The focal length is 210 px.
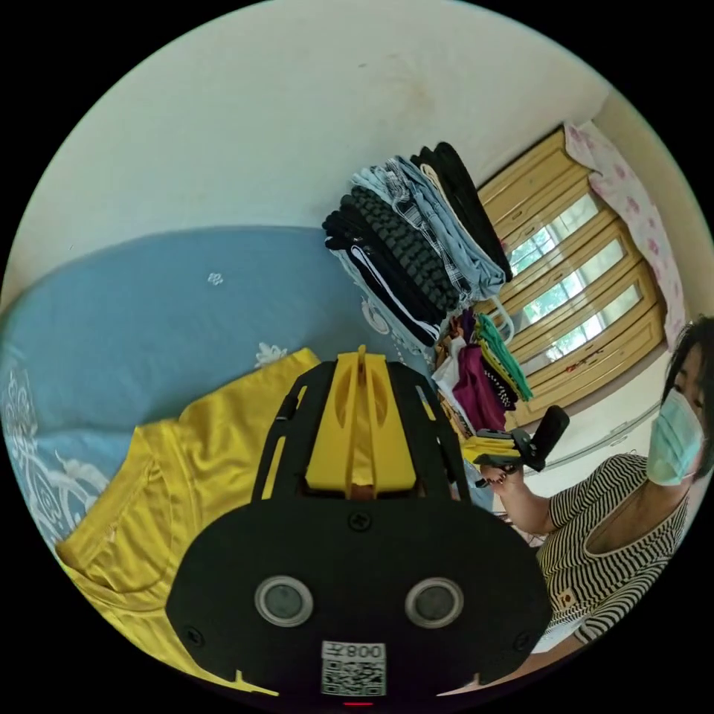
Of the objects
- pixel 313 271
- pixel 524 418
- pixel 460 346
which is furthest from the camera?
pixel 524 418

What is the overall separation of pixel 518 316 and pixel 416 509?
1.824 meters

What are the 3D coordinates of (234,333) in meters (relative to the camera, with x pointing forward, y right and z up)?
(0.263, -0.179, 0.039)

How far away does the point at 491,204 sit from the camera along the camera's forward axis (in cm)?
105.1

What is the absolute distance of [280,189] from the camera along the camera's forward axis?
0.351 meters

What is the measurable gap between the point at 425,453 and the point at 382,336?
451 mm

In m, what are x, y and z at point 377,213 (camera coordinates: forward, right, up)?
(0.430, 0.039, 0.356)

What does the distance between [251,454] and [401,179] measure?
579mm

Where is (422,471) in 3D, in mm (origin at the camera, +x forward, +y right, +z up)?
(63, 21, -37)

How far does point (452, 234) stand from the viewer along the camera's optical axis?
0.368 meters

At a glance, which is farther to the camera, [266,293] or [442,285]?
[442,285]

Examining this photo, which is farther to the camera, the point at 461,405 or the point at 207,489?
the point at 461,405

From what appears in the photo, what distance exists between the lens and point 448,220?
359mm

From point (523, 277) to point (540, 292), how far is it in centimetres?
17.9

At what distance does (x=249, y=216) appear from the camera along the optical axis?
35.8 cm

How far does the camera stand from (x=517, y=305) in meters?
1.293

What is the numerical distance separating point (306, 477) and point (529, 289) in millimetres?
1791

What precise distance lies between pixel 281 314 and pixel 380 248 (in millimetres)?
306

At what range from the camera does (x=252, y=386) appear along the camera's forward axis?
0.246m

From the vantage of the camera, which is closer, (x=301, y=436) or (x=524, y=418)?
(x=301, y=436)

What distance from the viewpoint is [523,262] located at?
114.1cm

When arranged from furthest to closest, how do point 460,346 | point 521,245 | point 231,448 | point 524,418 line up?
point 524,418 → point 521,245 → point 460,346 → point 231,448

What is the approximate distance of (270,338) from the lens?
30.1 centimetres
